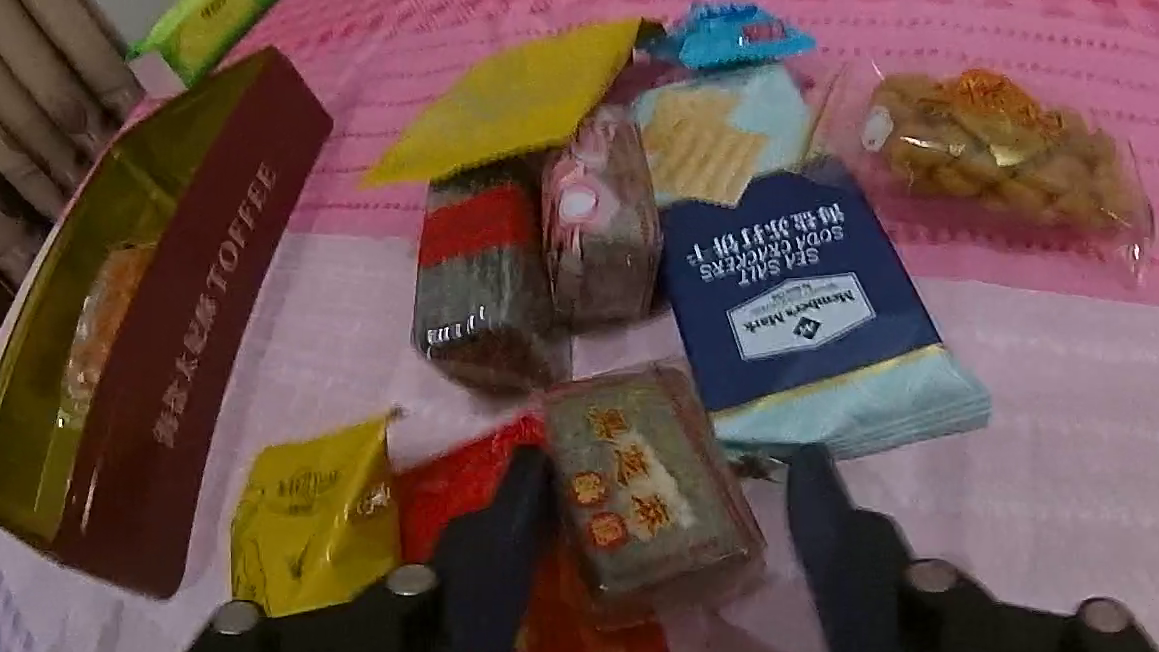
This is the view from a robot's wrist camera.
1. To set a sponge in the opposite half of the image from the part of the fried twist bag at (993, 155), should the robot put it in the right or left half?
left
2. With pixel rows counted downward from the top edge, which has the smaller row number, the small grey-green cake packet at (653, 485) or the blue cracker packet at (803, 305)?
the blue cracker packet
